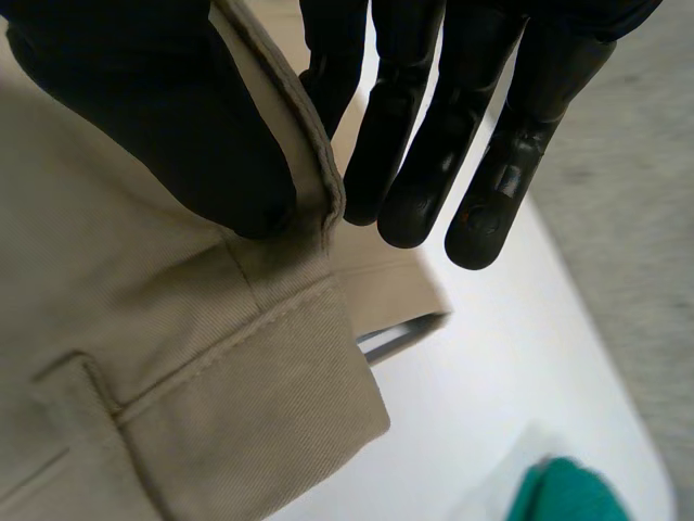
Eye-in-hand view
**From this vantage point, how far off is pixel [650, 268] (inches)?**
Relative to the camera, pixel [650, 268] sits at a depth of 21.1 inches.

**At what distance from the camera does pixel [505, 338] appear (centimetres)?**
Pixel [505, 338] appears at a camera distance of 41.0 centimetres.

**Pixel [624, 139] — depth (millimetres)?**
Looking through the camera, pixel [624, 139] is about 525 millimetres away.

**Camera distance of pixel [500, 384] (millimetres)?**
The estimated depth of pixel [500, 384] from the camera is 371 millimetres.

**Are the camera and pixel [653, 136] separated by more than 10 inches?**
yep

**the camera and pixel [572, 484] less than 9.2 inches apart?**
nope

